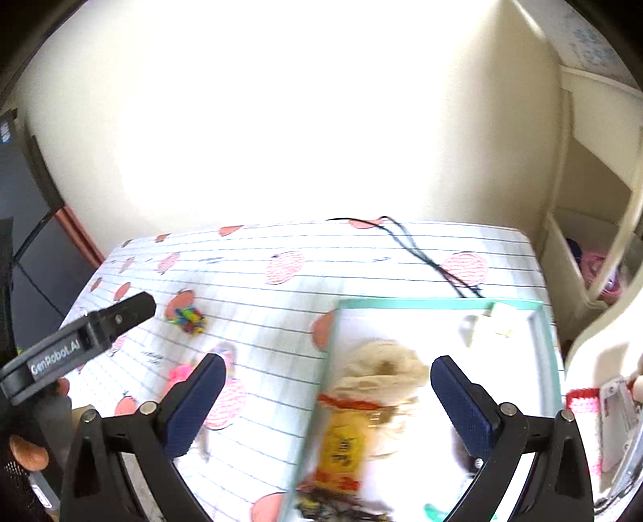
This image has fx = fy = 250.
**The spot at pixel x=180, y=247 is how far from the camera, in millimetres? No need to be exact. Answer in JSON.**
{"estimate_mm": 517}

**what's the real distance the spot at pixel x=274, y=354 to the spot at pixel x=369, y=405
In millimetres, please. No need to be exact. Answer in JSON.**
{"estimate_mm": 143}

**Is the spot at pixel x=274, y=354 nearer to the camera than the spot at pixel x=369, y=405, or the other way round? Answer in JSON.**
{"estimate": "spot at pixel x=369, y=405"}

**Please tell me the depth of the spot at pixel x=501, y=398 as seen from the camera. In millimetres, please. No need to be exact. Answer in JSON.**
{"estimate_mm": 170}

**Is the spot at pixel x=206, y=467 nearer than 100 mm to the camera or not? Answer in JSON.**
{"estimate": false}

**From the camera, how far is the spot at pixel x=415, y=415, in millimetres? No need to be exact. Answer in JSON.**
{"estimate_mm": 165}

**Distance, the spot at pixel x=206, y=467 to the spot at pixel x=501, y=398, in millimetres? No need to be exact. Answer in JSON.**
{"estimate_mm": 309}

